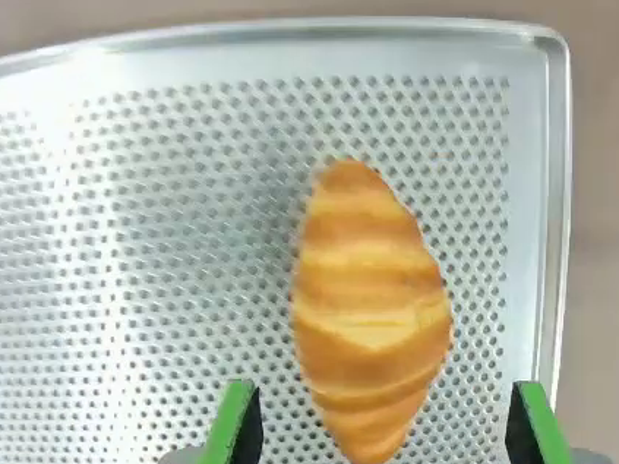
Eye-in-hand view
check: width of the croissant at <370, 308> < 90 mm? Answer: Yes.
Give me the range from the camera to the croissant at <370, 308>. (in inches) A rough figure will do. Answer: 8 in.
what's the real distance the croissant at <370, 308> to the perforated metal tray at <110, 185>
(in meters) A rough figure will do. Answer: 0.13 m.
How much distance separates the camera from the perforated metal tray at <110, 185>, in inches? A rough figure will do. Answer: 8 in.
